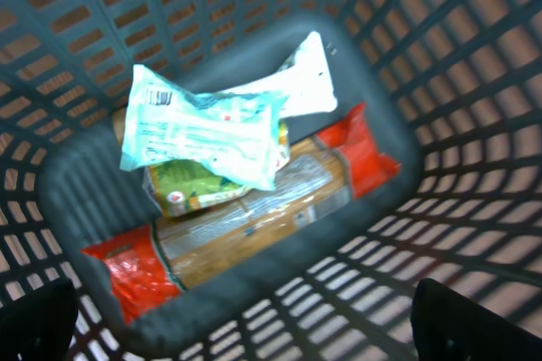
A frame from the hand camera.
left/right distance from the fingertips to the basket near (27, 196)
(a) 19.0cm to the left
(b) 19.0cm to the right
a

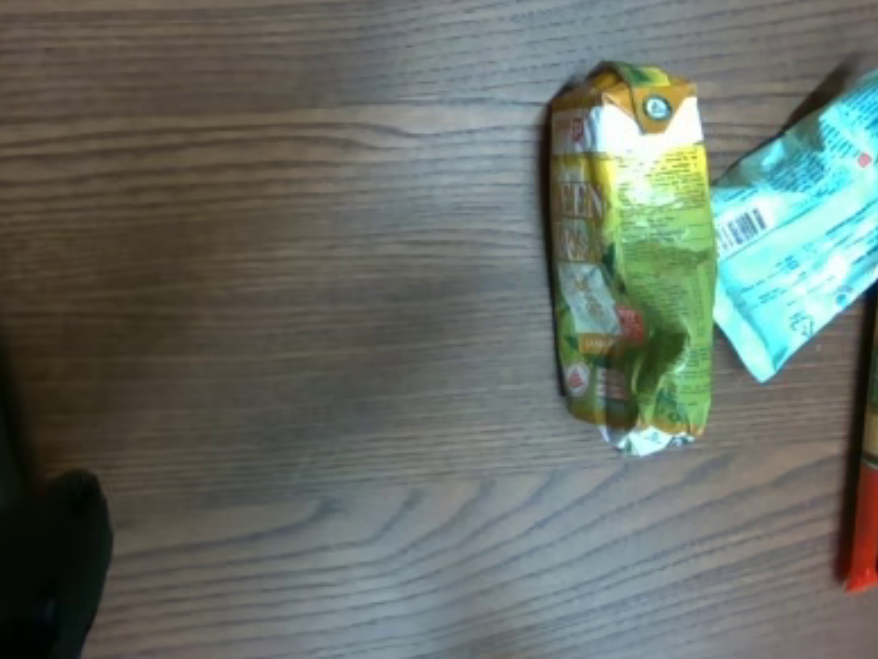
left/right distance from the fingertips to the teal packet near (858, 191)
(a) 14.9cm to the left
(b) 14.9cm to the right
b

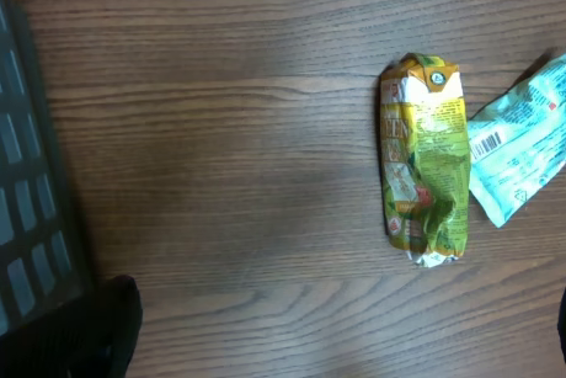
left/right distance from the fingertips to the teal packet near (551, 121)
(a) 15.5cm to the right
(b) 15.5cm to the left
a

